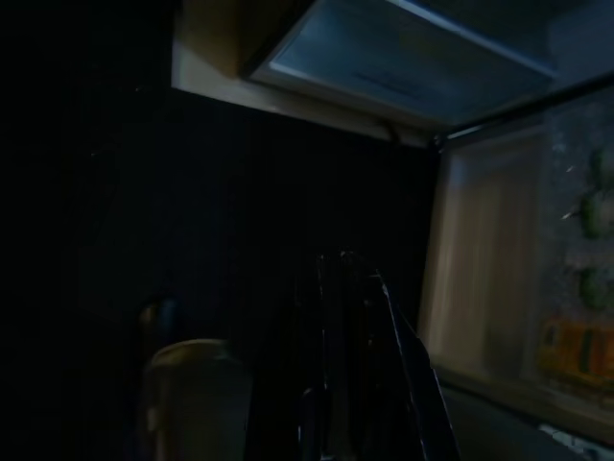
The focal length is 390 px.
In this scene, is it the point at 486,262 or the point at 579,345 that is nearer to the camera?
the point at 579,345

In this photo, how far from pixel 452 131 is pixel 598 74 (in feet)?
0.96

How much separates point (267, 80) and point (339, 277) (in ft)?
2.16

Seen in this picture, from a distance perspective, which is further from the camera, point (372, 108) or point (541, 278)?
point (372, 108)

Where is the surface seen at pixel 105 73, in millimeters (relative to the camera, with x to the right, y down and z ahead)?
(-309, -231, 581)

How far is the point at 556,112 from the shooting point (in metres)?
0.58

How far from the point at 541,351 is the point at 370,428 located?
593mm

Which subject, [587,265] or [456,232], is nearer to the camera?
[587,265]

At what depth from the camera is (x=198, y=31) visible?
656 millimetres

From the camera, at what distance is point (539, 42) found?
0.68 m

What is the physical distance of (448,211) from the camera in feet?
2.73

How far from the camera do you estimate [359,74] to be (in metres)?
0.68

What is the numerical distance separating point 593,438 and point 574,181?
338mm

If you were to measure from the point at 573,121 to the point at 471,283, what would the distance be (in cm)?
34.0

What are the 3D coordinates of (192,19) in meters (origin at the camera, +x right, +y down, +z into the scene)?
(-0.200, -0.349, 0.652)

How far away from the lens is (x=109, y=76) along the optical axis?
23.00 inches

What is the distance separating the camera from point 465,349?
0.75m

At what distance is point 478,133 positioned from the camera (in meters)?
0.81

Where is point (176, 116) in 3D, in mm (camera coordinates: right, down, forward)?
(-218, -179, 628)

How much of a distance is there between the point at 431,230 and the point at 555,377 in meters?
0.40

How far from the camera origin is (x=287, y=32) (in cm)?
53.4
